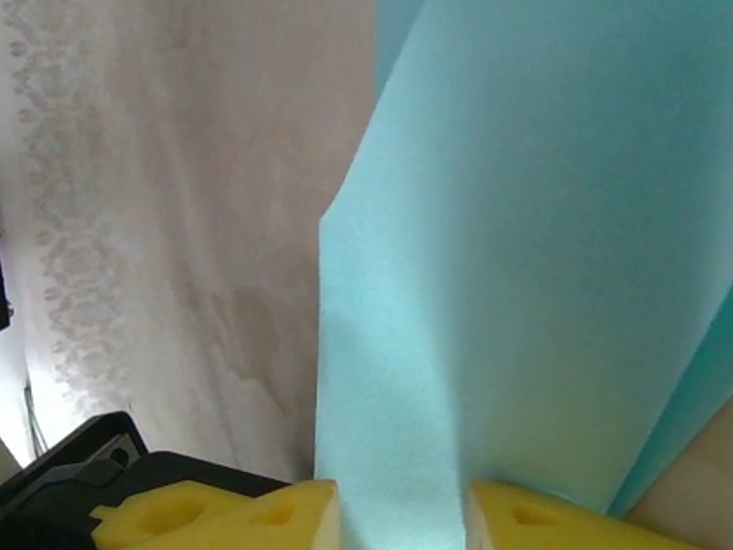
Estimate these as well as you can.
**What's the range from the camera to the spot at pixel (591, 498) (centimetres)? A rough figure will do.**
~8 cm

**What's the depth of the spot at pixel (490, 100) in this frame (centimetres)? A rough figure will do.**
~8 cm

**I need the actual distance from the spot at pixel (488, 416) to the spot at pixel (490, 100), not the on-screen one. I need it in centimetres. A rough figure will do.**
~4 cm

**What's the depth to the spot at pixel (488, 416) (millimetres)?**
~87 mm

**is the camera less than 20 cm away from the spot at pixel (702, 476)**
yes

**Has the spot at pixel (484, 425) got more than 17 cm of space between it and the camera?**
no

